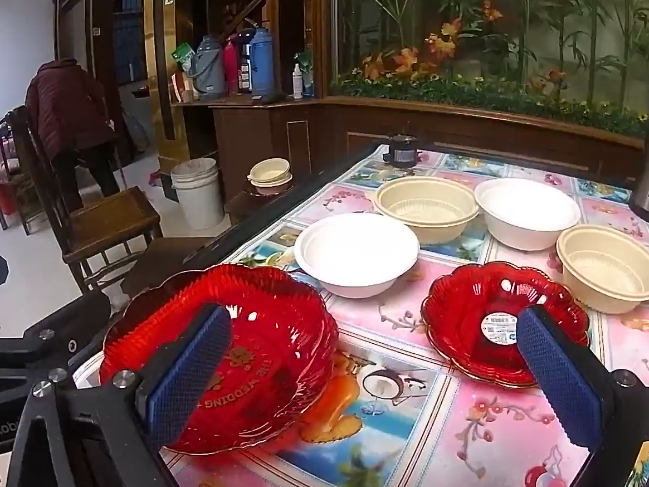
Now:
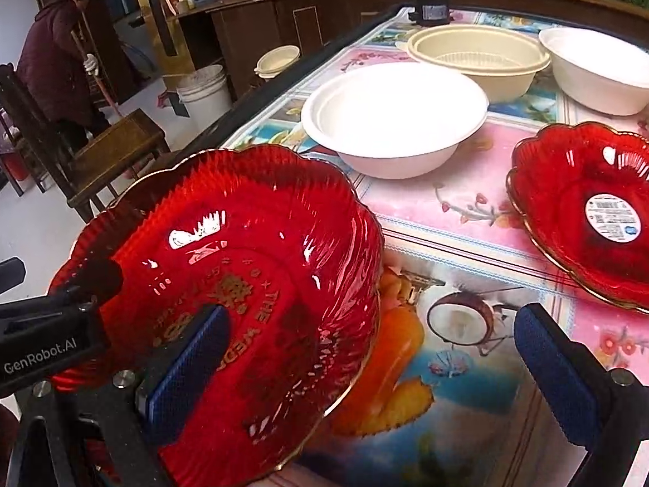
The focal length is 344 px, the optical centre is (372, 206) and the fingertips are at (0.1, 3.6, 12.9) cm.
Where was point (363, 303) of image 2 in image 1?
[324, 366]
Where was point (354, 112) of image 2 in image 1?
[330, 250]
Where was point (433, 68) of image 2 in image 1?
[387, 220]
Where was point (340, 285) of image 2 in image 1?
[311, 359]
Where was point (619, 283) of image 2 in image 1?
[495, 371]
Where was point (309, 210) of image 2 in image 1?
[296, 312]
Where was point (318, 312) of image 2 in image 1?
[297, 373]
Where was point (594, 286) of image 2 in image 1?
[475, 372]
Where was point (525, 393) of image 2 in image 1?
[420, 427]
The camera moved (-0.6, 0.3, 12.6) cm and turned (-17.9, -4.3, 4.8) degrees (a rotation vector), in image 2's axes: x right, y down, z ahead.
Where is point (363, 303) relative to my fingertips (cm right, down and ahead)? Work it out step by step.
Same point in image 1: (324, 366)
Lens distortion: too large to triangulate
Depth ≈ 14.1 cm
Right of the camera = (x - centre x) · depth / focal length = (363 - 372) · 14.1 / 344 = -0.4 cm
Down from the camera = (y - centre y) · depth / focal length = (303 - 206) · 14.1 / 344 = 4.0 cm
From the fingertips = (right, down, depth) - fingertips = (-0.4, 4.0, 14.1) - (0.1, 3.6, 12.9) = (-0.5, 0.4, 1.2) cm
Between the fingers? maybe
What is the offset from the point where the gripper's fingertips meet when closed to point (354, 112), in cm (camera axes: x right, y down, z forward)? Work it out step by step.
Same point in image 1: (330, 250)
Lens distortion: too large to triangulate
Depth ≈ 27.1 cm
Right of the camera = (x - centre x) · depth / focal length = (354 - 372) · 27.1 / 344 = -1.4 cm
Down from the camera = (y - centre y) · depth / focal length = (112 - 206) · 27.1 / 344 = -7.4 cm
From the fingertips = (right, down, depth) - fingertips = (-1.4, -7.4, 27.1) - (0.1, 3.6, 12.9) = (-1.5, -11.0, 14.2) cm
Between the fingers? no
